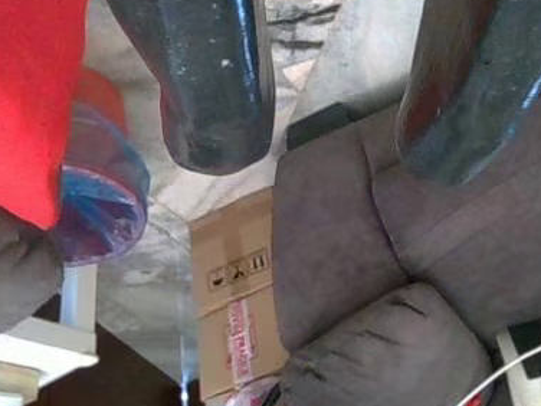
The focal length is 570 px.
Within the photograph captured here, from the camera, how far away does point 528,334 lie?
101.7cm

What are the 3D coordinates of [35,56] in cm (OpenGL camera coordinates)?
(-17.6, 10.9, -42.2)

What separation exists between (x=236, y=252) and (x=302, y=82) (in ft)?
1.358

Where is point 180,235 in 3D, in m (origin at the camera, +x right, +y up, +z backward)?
(-0.222, -0.080, -1.423)

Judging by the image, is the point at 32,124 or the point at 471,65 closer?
the point at 471,65

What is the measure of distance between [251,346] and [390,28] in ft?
2.199

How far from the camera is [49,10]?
0.440m

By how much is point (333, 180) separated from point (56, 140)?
0.619m

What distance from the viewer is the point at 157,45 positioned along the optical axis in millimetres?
63

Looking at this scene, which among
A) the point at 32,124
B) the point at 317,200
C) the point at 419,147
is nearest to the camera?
the point at 419,147

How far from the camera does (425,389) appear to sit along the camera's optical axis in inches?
34.42

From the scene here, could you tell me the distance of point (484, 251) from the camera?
0.831m

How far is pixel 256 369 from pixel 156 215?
1.451 ft

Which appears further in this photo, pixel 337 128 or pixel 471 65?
pixel 337 128

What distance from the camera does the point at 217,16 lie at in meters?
0.059

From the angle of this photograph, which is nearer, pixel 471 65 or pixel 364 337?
pixel 471 65

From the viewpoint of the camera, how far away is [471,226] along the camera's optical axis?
0.825m

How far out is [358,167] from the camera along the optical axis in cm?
98.3

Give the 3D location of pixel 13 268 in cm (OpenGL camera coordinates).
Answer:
(-21.5, -5.5, -48.4)

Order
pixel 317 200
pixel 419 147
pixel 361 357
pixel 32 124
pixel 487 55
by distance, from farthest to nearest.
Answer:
pixel 317 200
pixel 361 357
pixel 32 124
pixel 419 147
pixel 487 55

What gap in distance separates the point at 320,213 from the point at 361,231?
0.290 feet

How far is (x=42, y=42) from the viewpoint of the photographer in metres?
0.429

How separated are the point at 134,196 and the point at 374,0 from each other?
513 millimetres
